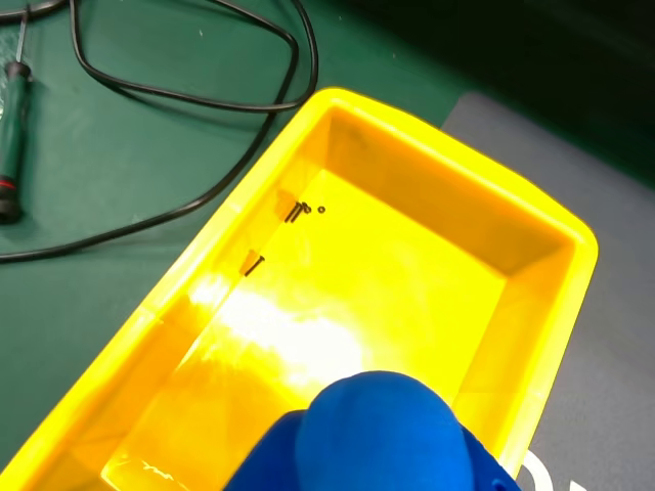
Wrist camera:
Please tell me the depth of the green worktop at x=92, y=297 as seen from the camera. Roughly is fine. Don't guess: give none if it isn't shown.
Around 188 millimeters

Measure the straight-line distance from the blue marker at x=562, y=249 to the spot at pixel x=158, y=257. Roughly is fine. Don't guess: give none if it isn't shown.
none

